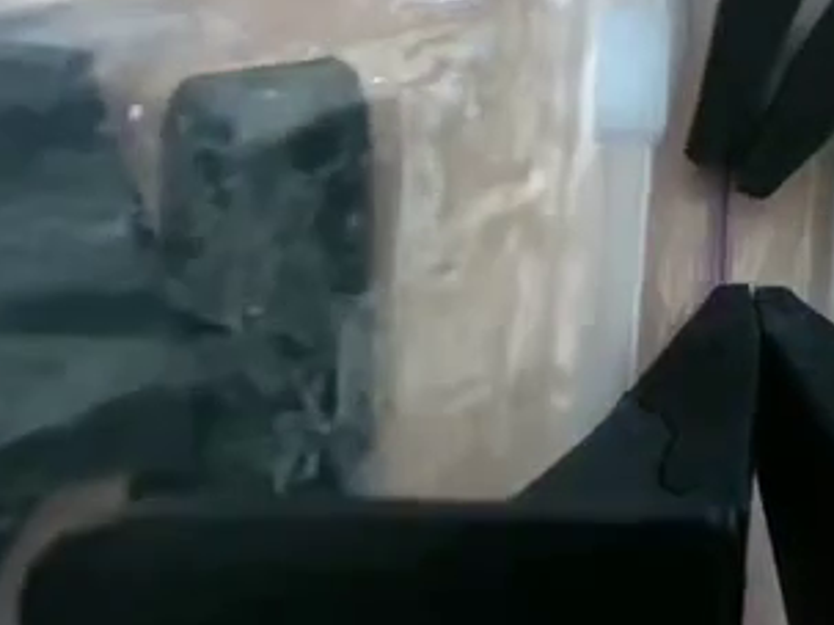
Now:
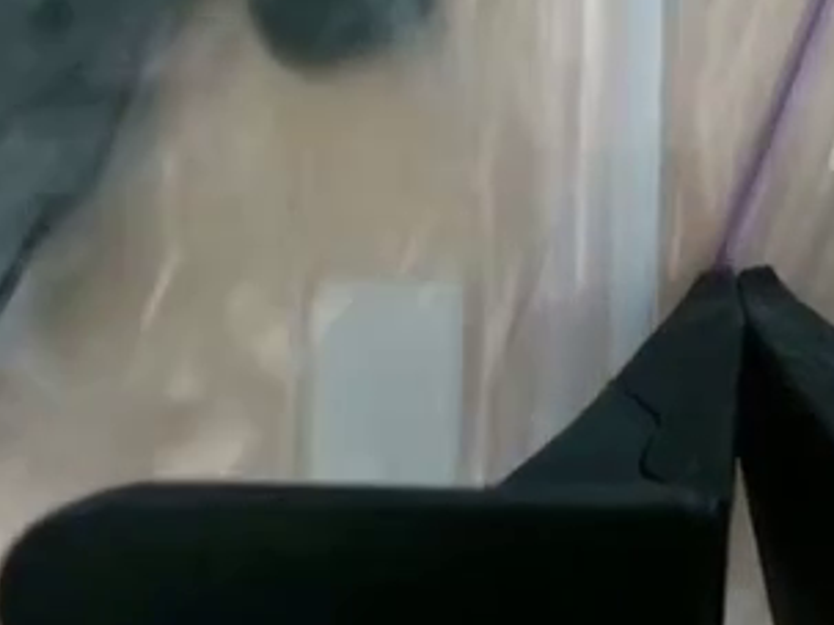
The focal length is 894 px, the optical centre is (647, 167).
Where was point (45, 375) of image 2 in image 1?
out of view
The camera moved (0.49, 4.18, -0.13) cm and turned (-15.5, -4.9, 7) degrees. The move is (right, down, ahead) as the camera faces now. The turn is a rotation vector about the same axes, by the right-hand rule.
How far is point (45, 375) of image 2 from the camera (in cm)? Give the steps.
Same point in image 1: out of view, so can't triangulate
Estimated depth ≈ 11.5 cm
